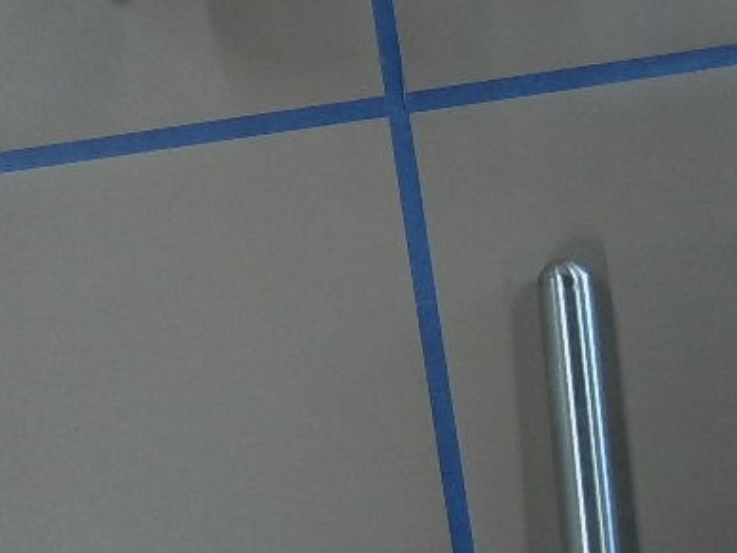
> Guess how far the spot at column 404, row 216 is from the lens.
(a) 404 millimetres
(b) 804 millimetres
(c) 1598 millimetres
(a)
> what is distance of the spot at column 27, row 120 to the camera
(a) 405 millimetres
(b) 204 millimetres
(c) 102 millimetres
(a)
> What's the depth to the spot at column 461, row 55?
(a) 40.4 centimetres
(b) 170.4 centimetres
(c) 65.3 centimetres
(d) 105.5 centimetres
(a)
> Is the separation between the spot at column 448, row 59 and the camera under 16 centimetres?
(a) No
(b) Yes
(a)
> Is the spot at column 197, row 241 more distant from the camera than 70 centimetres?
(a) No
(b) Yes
(a)
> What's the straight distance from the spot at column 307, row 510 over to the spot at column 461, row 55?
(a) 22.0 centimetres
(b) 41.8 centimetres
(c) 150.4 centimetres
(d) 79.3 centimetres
(a)
